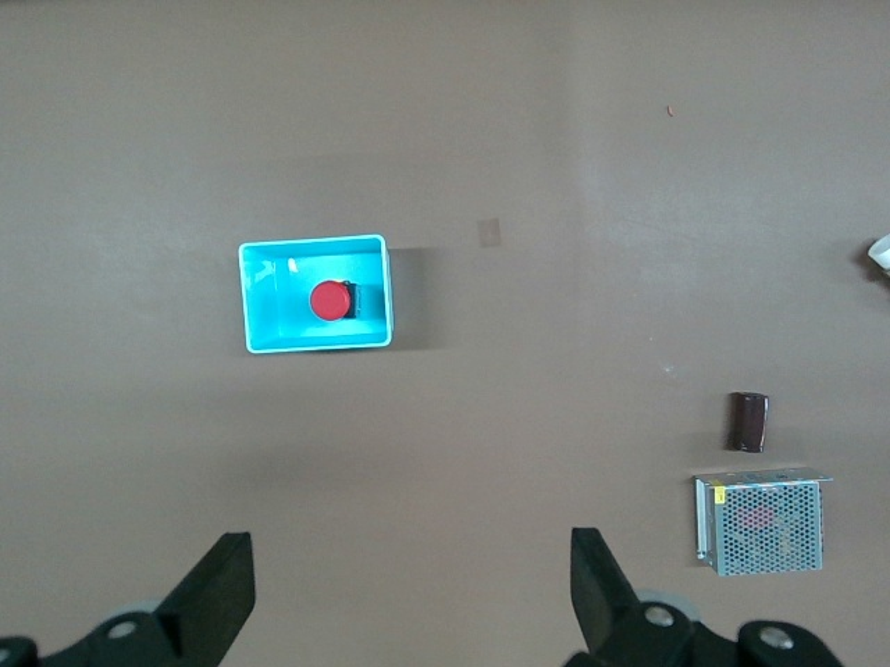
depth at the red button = 0.517 meters.
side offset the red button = Left 0.103 meters.
